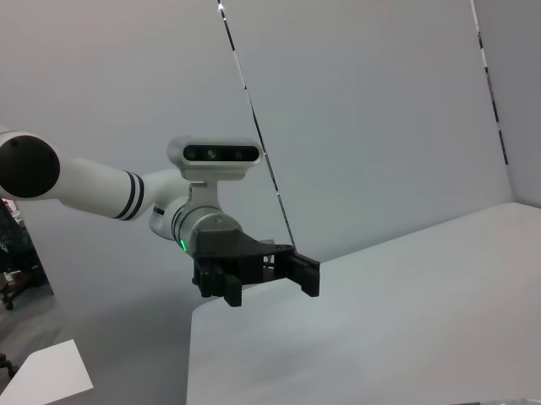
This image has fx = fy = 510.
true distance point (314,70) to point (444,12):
24.0 cm.
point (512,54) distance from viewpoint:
81.2 cm.
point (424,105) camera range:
89.3 cm.
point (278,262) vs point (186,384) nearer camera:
Point (278,262).
